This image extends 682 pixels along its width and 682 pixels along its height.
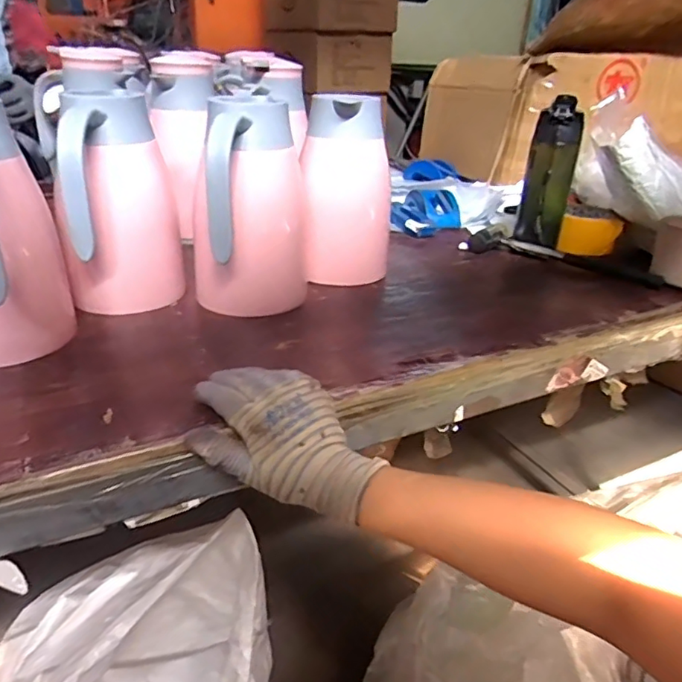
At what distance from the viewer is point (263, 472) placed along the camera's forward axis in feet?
1.461

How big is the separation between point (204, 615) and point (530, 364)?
29.87 inches

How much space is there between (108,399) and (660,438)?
182.0 cm

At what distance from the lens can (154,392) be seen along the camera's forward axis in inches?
20.03

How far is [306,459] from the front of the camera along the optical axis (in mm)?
450

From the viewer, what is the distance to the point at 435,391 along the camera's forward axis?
0.560m

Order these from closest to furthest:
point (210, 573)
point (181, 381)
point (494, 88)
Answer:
point (181, 381), point (210, 573), point (494, 88)

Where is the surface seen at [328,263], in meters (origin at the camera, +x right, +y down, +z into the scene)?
(-0.017, -0.102, 0.753)

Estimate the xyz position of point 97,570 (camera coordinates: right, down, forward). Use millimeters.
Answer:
(-333, 314, 759)

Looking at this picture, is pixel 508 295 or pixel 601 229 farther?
pixel 601 229

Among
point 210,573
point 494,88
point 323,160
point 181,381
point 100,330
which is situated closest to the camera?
point 181,381

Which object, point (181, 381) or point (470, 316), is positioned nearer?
point (181, 381)

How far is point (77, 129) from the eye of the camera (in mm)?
543

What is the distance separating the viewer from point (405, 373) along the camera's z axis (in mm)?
551

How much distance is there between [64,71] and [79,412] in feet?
2.051

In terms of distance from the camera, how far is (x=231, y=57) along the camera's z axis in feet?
3.693

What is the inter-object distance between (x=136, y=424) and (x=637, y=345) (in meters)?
0.583

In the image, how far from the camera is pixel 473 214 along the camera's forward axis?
1.093 meters

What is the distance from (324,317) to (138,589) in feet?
1.360

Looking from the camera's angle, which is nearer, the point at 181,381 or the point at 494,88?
the point at 181,381

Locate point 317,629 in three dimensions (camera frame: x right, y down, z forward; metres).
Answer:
(-0.044, 0.536, 1.040)

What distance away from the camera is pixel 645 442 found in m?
1.784

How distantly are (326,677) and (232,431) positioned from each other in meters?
0.774
